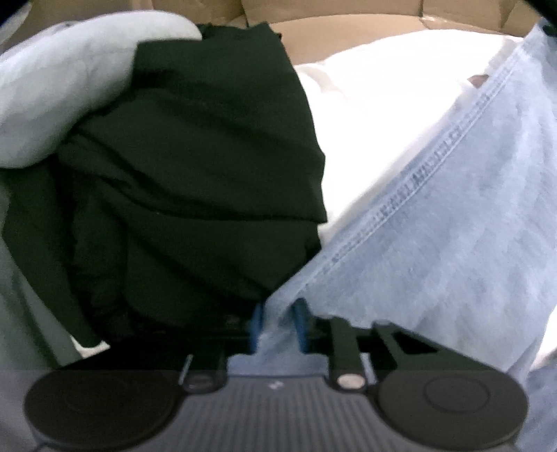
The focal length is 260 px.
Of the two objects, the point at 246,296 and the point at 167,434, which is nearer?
the point at 167,434

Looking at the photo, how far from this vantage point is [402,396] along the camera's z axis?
4.7 centimetres

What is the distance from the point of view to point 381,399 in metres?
0.048

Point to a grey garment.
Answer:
(63, 90)

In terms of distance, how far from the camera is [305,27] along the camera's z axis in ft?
0.899

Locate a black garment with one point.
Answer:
[209,156]

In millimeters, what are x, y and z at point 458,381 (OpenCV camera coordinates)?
(47, 37, 47)

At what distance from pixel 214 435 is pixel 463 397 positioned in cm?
5.7

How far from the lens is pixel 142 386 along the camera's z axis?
5.0 cm

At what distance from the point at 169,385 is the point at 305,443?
0.036 m

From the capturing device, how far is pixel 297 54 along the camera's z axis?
289mm

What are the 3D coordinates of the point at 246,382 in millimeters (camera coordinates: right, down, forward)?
(-8, 35, 57)

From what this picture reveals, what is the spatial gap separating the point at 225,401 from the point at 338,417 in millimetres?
25

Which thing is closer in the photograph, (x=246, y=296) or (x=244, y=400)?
(x=244, y=400)

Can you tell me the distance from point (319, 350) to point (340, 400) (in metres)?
0.044

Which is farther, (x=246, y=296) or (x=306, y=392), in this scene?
(x=246, y=296)

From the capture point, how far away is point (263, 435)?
4.0cm

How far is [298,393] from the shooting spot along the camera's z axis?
0.053 metres

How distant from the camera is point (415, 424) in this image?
0.124 feet

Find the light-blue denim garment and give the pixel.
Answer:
[453,243]
